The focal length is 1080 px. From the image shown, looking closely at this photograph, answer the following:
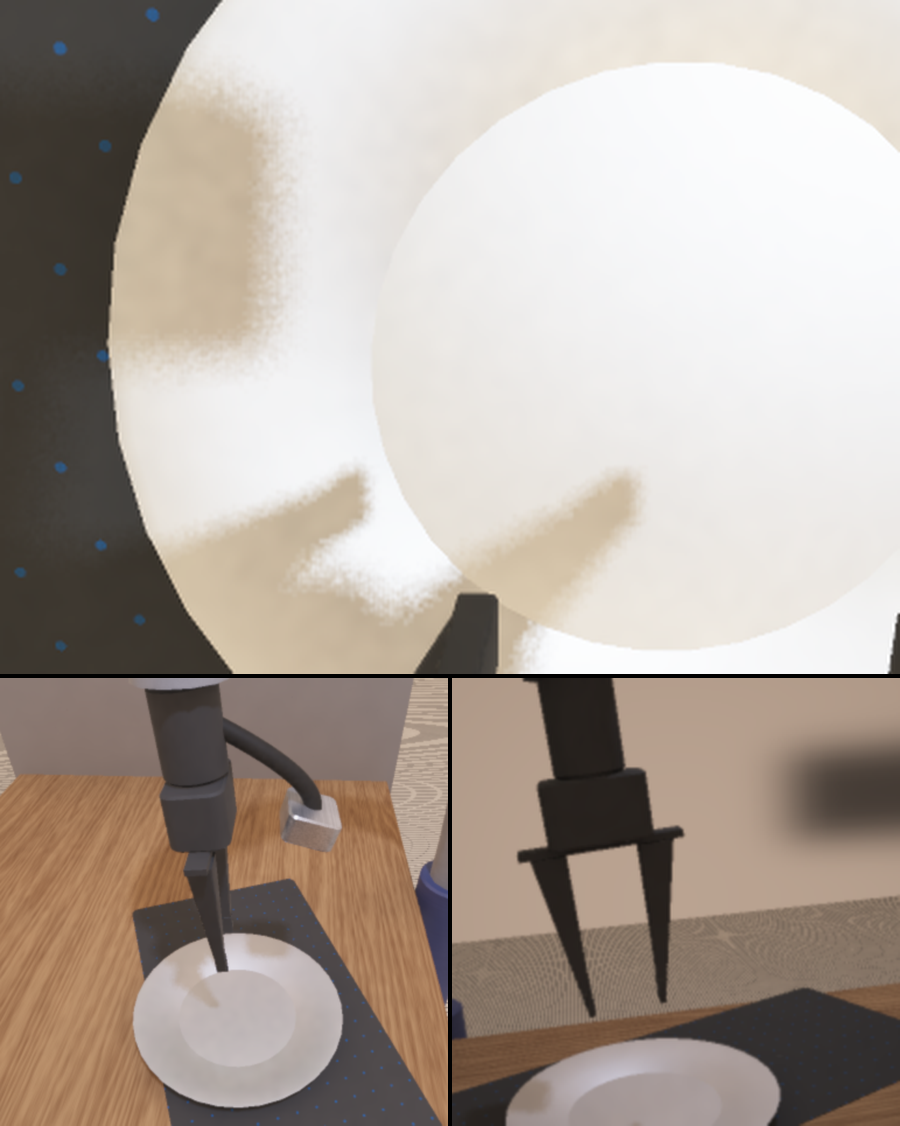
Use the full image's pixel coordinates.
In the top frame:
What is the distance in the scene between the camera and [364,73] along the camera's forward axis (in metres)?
0.196

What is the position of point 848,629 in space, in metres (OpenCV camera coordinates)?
(0.084, 0.062, 0.216)

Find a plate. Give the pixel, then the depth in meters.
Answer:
[676,301], 0.206 meters

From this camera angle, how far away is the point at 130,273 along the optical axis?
0.665 feet

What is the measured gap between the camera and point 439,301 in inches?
8.30

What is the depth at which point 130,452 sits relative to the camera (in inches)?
8.29

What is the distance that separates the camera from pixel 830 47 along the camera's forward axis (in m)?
0.190

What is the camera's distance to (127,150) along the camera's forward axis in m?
0.215

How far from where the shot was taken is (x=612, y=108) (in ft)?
0.655

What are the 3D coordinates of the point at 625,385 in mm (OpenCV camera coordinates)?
(35, 10, 211)

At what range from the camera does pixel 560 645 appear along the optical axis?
224 mm

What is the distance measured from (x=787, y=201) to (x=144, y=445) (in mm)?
130
